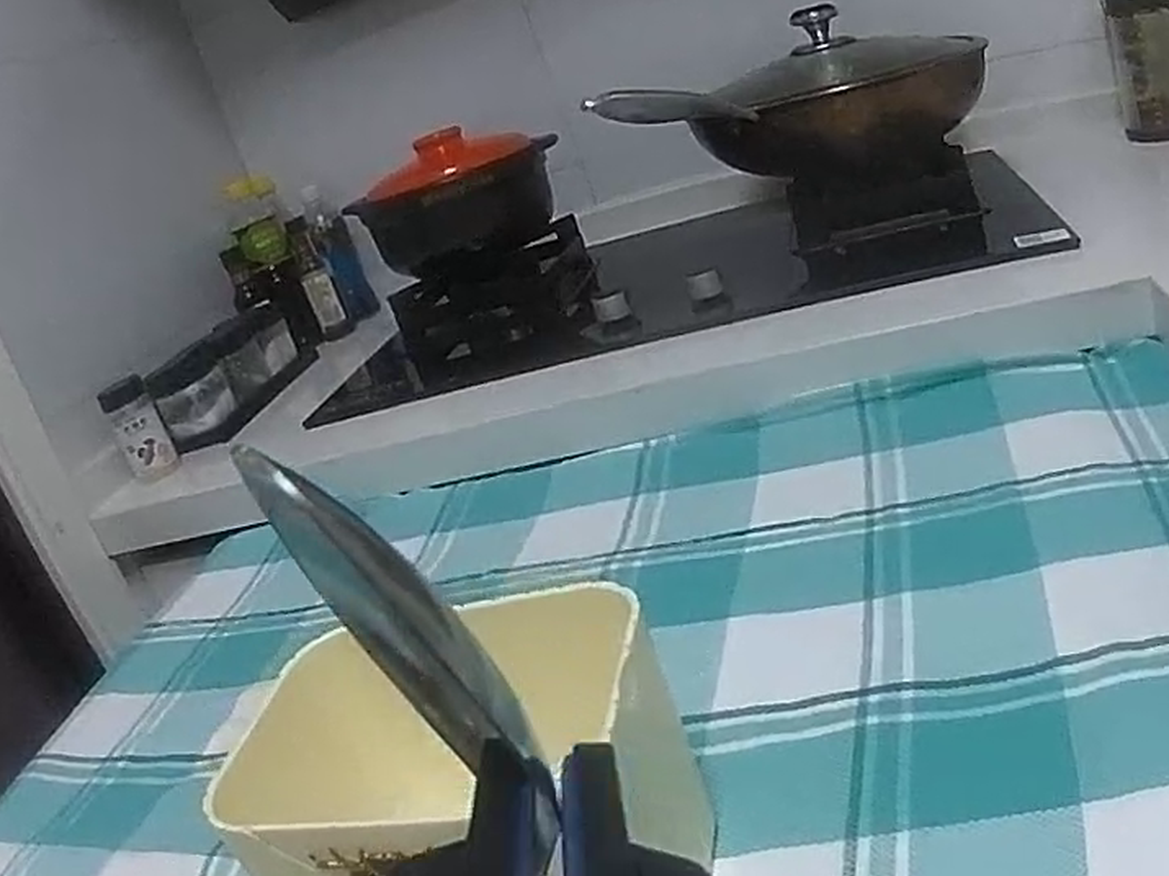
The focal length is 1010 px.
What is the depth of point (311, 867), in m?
0.335
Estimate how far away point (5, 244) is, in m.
0.946
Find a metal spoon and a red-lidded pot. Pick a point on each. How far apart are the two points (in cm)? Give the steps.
Metal spoon: at (360, 576), depth ≈ 11.8 cm
Red-lidded pot: at (460, 198), depth ≈ 100.0 cm
Offset across the image ≈ 32.4 cm
Depth offset = 100.0 - 11.8 = 88.2 cm
Straight-line distance = sqrt(offset across the image^2 + depth offset^2) = sqrt(32.4^2 + 88.2^2) = 94.0 cm
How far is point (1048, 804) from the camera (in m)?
0.359
